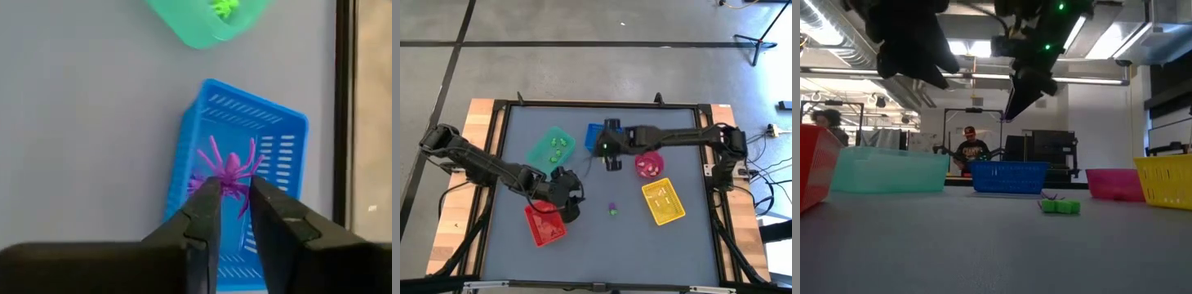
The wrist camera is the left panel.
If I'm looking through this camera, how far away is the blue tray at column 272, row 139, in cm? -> Around 26.3 cm.
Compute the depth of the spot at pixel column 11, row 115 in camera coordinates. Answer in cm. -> It's roughly 19.0 cm from the lens.
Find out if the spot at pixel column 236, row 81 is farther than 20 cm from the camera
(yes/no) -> Yes.
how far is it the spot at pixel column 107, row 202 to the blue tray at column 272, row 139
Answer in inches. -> Roughly 6.4 in in a straight line.
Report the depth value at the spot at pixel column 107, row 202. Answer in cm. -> Its depth is about 21.7 cm.
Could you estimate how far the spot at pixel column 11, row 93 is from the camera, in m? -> Looks like 0.191 m.
